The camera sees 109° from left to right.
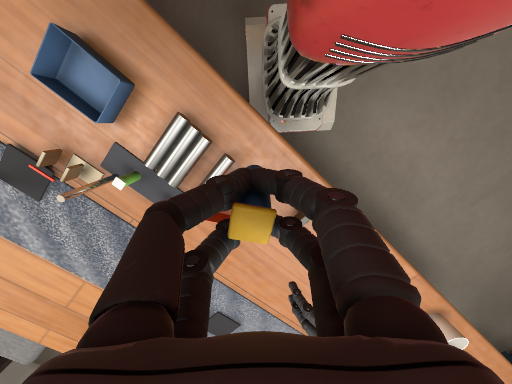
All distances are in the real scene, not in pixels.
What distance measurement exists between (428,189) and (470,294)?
131.9 centimetres

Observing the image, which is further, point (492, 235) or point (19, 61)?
point (492, 235)

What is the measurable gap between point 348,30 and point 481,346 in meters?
1.412

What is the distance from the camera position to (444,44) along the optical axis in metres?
0.224

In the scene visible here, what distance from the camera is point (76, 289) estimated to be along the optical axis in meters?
0.684

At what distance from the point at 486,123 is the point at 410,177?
1.725 ft

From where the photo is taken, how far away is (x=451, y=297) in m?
1.743

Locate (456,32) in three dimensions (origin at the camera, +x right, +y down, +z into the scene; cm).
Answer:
(21.4, -17.0, 19.4)

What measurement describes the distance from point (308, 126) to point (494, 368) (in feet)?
4.915

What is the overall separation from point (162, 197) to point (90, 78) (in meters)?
0.328

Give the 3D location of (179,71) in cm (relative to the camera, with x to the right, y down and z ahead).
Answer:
(-18.2, -28.7, 43.2)

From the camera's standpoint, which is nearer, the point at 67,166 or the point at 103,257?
the point at 67,166

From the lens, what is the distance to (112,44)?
412mm

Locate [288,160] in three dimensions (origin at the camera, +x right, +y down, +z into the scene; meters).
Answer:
(0.091, -0.089, 0.510)

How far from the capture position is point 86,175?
1.696 feet

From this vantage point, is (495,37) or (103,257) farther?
(495,37)

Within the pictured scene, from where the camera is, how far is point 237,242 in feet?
0.419

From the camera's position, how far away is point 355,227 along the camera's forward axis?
6.1 centimetres

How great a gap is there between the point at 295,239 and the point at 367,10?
235 millimetres

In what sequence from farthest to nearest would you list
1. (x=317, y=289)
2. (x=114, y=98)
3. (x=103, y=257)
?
(x=103, y=257) → (x=114, y=98) → (x=317, y=289)

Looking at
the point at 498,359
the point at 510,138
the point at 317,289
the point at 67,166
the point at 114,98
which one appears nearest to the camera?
the point at 317,289

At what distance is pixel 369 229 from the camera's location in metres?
0.061

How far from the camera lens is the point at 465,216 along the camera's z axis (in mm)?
1422
